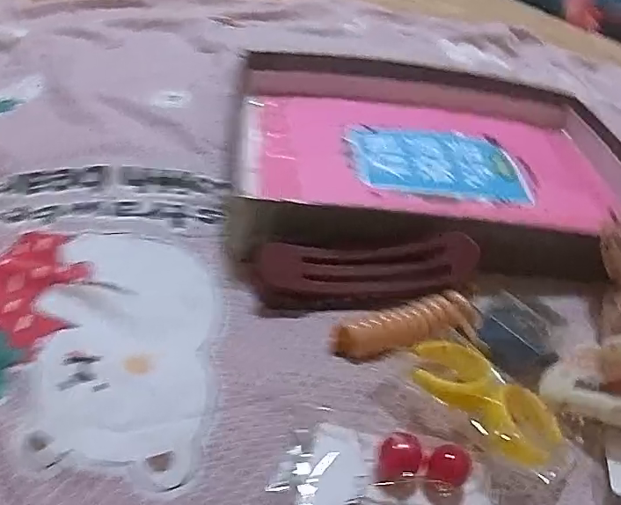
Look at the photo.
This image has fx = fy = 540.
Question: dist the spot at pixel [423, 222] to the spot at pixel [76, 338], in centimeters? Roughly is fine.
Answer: 17 cm

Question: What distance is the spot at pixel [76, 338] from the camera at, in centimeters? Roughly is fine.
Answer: 22 cm

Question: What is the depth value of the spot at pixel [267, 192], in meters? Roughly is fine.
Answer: 0.33 m

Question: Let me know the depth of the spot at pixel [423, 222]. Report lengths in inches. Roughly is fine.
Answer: 10 in

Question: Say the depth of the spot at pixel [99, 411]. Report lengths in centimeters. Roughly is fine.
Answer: 19 cm

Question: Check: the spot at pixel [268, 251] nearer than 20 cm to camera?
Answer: no

